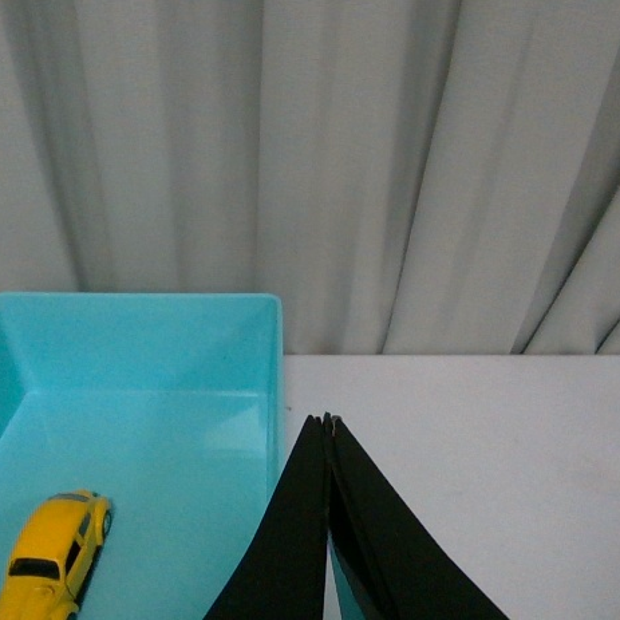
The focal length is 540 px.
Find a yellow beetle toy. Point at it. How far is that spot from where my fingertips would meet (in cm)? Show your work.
Where the fingertips would meet: at (311, 419), depth ≈ 10.2 cm
Yellow beetle toy: at (51, 559), depth ≈ 30.2 cm
Ahead = object depth - fingertip depth = 30.2 - 10.2 = 20.0 cm
Right of the fingertips ≈ -13.0 cm
Down from the fingertips ≈ 12.2 cm
Straight-line distance = sqrt(ahead^2 + right^2 + down^2) = sqrt(20.0^2 + (-13.0)^2 + 12.2^2) = 26.8 cm
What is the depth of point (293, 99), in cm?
38.4
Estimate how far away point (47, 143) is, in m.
0.41
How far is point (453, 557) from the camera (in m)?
0.36
